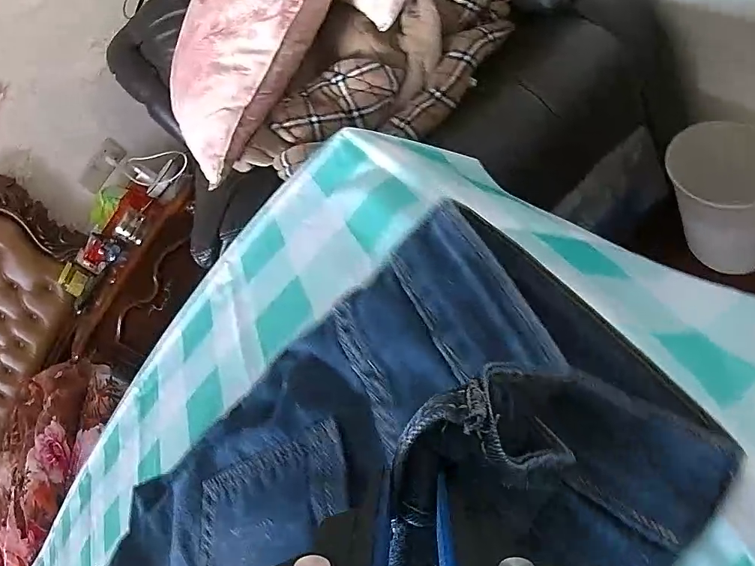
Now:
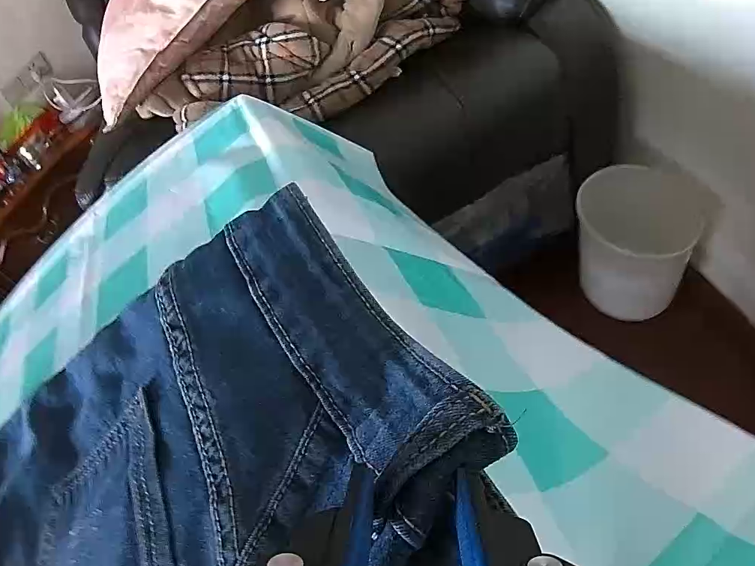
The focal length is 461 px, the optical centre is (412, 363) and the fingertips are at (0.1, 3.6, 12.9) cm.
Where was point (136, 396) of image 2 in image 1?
[321, 422]
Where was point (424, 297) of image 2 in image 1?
[580, 267]
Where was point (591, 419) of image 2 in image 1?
[743, 345]
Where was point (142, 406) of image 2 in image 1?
[329, 430]
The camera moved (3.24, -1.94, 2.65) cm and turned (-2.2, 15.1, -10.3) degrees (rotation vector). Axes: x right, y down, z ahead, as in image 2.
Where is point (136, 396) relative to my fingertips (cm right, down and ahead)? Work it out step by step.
Same point in image 1: (321, 422)
Lens distortion: too large to triangulate
Depth ≈ 19.9 cm
Right of the camera ≈ -13.7 cm
Down from the camera ≈ 1.6 cm
Offset = (right, down, depth) − fingertips = (-13.7, 1.6, 19.9) − (0.1, 3.6, 12.9) = (-13.8, -2.0, 7.0) cm
Would closing now pinch that exact spot? no
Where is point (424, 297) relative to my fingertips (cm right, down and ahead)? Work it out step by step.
Same point in image 1: (580, 267)
Lens distortion: too large to triangulate
Depth ≈ 24.6 cm
Right of the camera = (x − centre x) × depth ÷ focal length = (424 − 412) × 24.6 ÷ 461 = 0.6 cm
Down from the camera = (y − centre y) × depth ÷ focal length = (297 − 363) × 24.6 ÷ 461 = -3.5 cm
Offset = (right, down, depth) − fingertips = (0.6, -3.5, 24.6) − (0.1, 3.6, 12.9) = (0.5, -7.1, 11.7) cm
Would closing now pinch that exact spot? no
